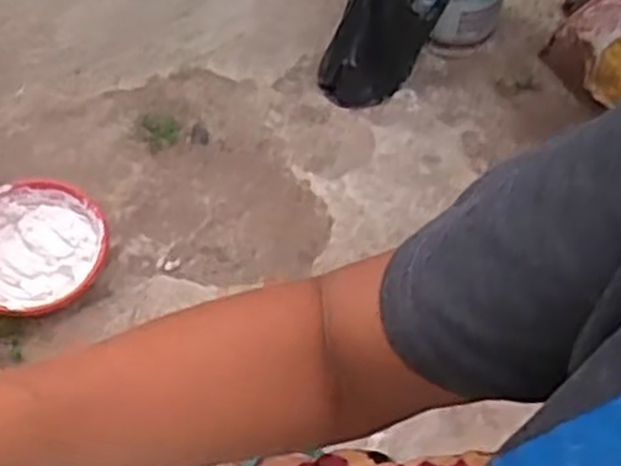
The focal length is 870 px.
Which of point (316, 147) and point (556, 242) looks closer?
point (556, 242)

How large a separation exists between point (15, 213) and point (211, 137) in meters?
0.399

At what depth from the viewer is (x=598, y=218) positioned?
0.856ft

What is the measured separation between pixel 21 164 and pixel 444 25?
2.824 feet

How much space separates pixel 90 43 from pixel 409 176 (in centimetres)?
72.6

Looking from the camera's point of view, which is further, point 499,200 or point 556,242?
point 499,200

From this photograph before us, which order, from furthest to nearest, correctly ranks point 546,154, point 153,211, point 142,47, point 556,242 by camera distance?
point 142,47
point 153,211
point 546,154
point 556,242

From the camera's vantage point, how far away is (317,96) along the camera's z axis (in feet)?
5.762

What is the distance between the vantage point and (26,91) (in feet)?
5.685

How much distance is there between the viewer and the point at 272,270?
5.360 ft

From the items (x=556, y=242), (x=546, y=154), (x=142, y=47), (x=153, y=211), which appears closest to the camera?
(x=556, y=242)

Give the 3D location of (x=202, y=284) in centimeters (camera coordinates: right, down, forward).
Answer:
(-20.1, 9.5, 160.7)

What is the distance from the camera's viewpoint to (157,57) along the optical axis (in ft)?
5.888

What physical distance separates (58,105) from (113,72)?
0.135m

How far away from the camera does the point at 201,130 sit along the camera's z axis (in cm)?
169.8

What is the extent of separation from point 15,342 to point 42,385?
1.254m

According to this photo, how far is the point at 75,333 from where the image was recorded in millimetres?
1522

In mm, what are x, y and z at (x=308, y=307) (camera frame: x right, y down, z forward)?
(-1, 33, 381)

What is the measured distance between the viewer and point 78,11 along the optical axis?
1.852 m

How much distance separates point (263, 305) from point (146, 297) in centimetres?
122.4

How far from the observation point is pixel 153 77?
1736mm

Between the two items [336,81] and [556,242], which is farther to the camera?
[336,81]

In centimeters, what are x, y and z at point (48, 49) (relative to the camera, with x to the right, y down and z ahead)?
(-55.1, -38.5, 180.0)
